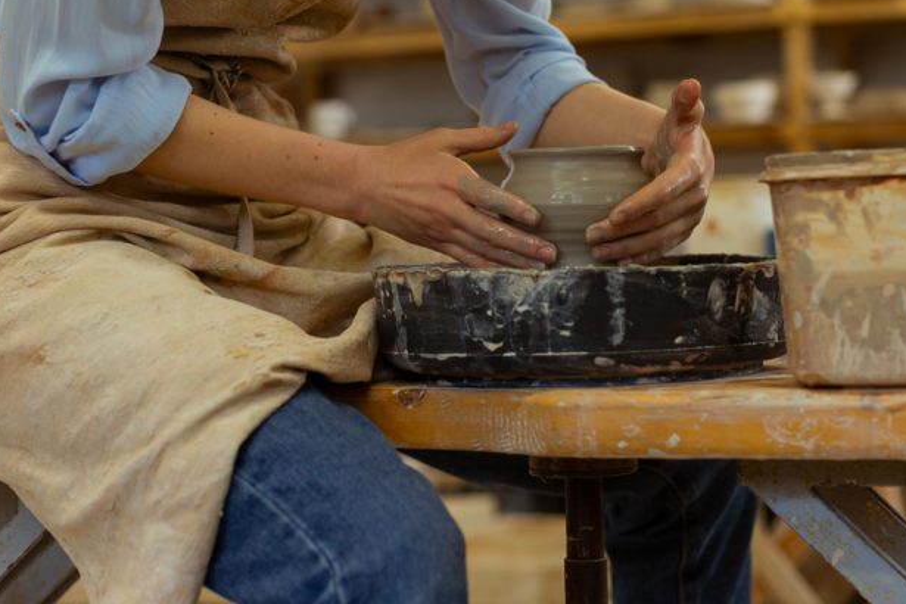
The distance between the lens and the bucket lid is 187 cm.
Edge to edge, the ceramic cup at pixel (x=573, y=190) spans 11 cm.
